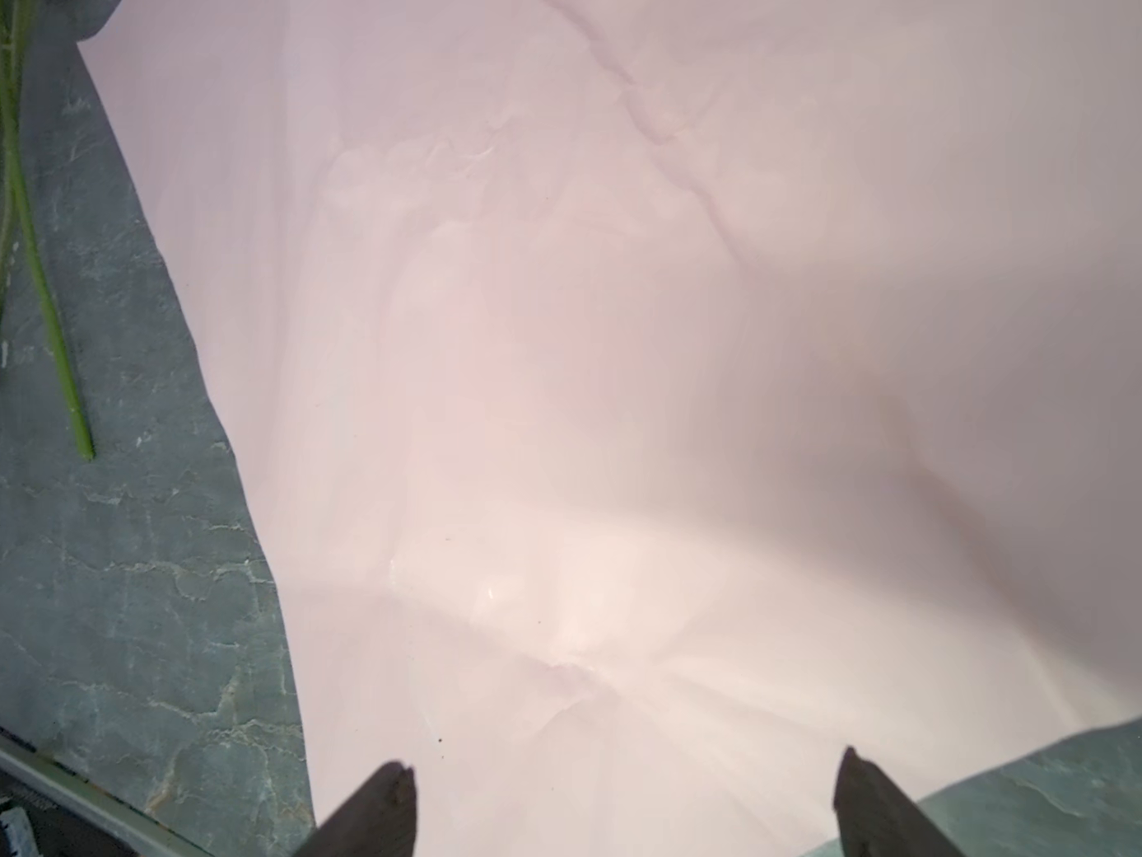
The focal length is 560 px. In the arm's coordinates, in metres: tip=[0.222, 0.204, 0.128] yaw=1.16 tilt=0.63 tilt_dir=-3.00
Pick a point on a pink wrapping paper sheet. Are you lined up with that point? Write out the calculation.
Pink wrapping paper sheet: pixel (806, 376)
Spot straight below the gripper: (731, 644)
Error right in the image ≈ 0.028 m
Error up in the image ≈ 0.089 m
Image right, in the arm's axes = (cos(yaw), sin(yaw)) = (cos(1.16), sin(1.16)) = (0.399, 0.917)
Image up, in the arm's axes = (-sin(yaw), cos(yaw)) = (-0.917, 0.399)
Move = error right · image right + error up · image up = 0.028 · (0.399, 0.917) + 0.089 · (-0.917, 0.399) = (-0.070, 0.061) m
New position = tip + move = (0.222, 0.204) + (-0.070, 0.061) = (0.152, 0.265) m
Distance to move = √((-0.070)² + 0.061²) = 0.093 m
Lined up (within 0.02 m)? 0.093 ≥ 0.02, so no
